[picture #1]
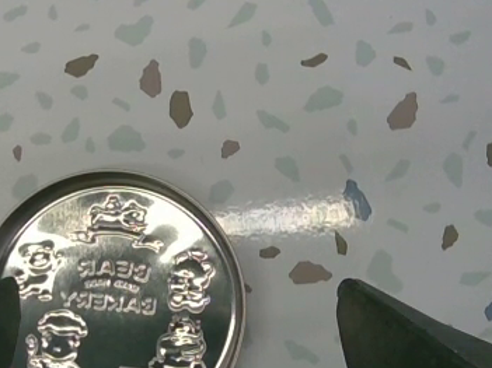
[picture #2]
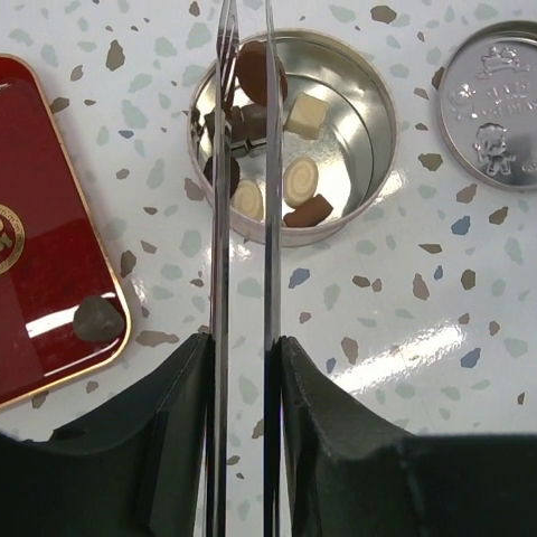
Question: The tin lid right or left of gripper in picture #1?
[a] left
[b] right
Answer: a

